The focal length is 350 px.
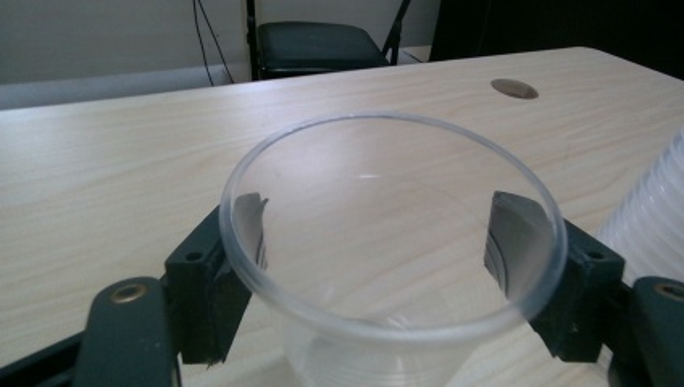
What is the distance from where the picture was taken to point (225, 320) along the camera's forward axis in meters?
0.072

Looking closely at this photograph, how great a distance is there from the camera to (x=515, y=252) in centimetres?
8.9

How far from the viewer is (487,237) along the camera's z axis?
0.343 ft

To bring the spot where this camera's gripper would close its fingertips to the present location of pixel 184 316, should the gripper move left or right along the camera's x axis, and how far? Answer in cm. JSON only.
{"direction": "left", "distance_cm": 4.1}

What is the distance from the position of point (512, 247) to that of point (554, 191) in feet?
0.593

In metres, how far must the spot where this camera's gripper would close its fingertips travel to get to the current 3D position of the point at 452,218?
0.032

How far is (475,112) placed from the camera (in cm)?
31.9

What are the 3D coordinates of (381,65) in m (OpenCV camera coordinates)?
(0.116, -0.383, 1.042)

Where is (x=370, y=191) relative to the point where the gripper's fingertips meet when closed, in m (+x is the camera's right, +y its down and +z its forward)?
(0.001, -0.008, 0.022)

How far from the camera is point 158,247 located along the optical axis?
0.176 metres

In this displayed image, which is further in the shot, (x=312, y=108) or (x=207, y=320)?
(x=312, y=108)

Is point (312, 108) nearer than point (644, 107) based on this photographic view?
Yes

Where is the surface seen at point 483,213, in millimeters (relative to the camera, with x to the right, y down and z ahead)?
(45, 6, 111)

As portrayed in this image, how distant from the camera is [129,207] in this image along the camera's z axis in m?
0.195

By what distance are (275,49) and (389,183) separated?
988mm

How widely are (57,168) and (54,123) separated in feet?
0.196

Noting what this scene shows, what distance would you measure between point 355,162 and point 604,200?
0.207 m

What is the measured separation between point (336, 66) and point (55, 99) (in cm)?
92.1

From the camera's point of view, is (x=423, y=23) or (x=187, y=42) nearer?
(x=187, y=42)

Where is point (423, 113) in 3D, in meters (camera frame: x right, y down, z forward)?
(0.071, -0.071, 0.308)

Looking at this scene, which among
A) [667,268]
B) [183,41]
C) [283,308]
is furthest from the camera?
[183,41]

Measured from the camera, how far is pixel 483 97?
13.56 inches

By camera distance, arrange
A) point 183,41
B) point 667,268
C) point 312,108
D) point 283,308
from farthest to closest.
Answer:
point 183,41
point 312,108
point 667,268
point 283,308

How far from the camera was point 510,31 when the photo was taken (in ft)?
4.058

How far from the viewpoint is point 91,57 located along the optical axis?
112.1 centimetres

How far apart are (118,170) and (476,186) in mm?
211

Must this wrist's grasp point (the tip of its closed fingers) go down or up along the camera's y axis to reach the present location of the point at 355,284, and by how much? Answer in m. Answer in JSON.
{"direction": "down", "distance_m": 0.034}
